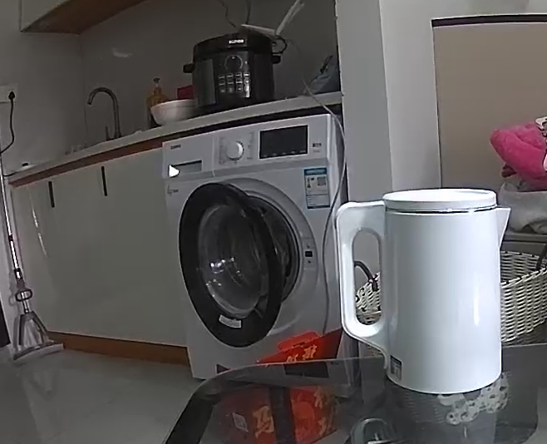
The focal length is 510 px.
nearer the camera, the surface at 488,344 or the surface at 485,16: surface at 488,344
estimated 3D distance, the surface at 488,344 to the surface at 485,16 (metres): 1.46
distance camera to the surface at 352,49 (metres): 1.31
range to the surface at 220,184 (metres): 1.40
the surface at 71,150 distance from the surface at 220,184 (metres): 1.61
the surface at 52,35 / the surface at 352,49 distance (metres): 2.01
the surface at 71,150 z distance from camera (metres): 2.65
